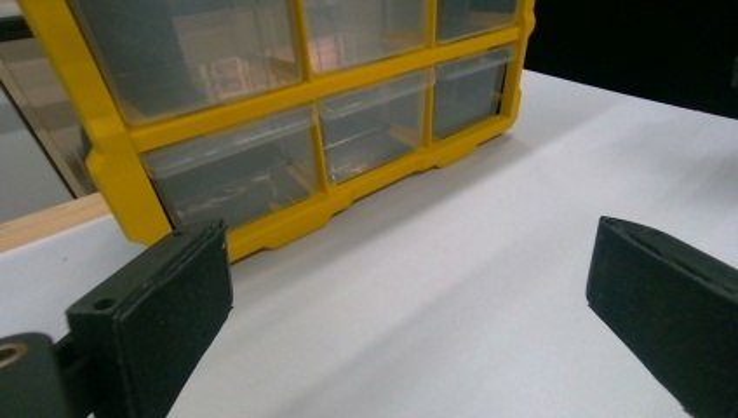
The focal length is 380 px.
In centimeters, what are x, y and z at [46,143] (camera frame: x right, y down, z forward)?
(-98.3, -19.9, 113.7)

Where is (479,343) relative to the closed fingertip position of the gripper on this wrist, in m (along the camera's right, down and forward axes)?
(0.058, 0.076, 0.119)

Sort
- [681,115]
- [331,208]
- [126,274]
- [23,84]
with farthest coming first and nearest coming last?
[23,84]
[681,115]
[331,208]
[126,274]

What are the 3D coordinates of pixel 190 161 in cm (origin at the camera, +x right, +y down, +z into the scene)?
(-11.1, -3.0, 23.3)

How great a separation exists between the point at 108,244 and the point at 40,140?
3.716 feet

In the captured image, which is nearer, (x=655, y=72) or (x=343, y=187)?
(x=343, y=187)

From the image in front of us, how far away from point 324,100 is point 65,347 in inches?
9.58

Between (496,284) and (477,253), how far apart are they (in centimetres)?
3.3

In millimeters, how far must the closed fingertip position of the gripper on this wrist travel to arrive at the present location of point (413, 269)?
177

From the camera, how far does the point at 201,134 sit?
0.234 metres

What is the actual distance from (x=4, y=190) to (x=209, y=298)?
148.9 centimetres

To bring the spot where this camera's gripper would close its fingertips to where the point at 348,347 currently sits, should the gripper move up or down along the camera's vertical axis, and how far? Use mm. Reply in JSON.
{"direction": "down", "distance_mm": 79}

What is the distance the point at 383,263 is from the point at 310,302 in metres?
0.063

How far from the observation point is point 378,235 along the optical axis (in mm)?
316

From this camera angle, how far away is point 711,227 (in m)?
0.307

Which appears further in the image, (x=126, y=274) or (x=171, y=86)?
(x=171, y=86)

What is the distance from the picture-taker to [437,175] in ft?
1.263

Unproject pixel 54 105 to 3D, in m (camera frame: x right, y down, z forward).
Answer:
(-0.930, -0.306, 1.105)

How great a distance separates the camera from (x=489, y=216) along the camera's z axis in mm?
330

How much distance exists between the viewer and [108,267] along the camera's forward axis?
0.300m

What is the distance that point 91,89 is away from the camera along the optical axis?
0.614 feet

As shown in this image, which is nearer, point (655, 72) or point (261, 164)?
point (261, 164)

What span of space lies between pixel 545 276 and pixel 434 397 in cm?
12.7

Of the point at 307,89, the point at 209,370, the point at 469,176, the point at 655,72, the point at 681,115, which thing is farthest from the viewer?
the point at 655,72

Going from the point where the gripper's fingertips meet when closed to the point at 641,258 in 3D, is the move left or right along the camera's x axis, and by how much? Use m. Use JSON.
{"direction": "right", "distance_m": 0.046}

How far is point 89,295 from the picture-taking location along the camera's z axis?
6.0 centimetres

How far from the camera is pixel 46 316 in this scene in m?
0.264
